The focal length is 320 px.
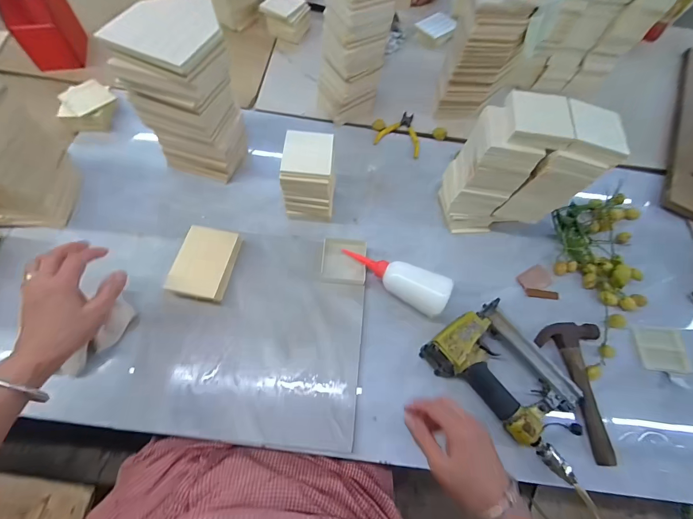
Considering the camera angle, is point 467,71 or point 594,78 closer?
point 467,71

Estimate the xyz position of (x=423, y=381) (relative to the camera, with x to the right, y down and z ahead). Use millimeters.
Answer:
(112, 178, 474)

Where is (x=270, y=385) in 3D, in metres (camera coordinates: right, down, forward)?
(-0.104, 0.172, 0.441)

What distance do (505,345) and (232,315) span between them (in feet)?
1.34

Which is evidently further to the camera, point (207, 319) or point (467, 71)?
point (467, 71)

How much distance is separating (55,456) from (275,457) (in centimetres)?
89.5

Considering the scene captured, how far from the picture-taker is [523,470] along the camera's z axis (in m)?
0.43

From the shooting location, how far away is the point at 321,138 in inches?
19.63

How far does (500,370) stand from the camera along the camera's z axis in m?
0.48

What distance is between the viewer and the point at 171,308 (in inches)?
19.02

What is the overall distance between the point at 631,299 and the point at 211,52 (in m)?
0.74

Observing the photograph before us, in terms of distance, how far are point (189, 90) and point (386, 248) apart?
37.1 centimetres

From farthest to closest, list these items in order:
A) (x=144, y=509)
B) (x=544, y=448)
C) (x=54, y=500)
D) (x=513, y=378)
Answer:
1. (x=54, y=500)
2. (x=513, y=378)
3. (x=544, y=448)
4. (x=144, y=509)

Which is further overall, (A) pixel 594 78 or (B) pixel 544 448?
(A) pixel 594 78

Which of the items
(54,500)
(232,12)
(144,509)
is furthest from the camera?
(232,12)

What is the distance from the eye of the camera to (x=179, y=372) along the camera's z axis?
441mm

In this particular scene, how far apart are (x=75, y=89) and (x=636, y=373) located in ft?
3.60

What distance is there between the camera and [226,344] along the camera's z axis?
1.522ft

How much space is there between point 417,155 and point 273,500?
607 millimetres

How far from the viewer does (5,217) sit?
1.662ft

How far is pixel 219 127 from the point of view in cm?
52.4

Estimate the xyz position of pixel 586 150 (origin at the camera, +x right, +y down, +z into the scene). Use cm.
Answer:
(30.7, -14.0, 41.6)

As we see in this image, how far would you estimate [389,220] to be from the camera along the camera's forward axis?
0.59 metres
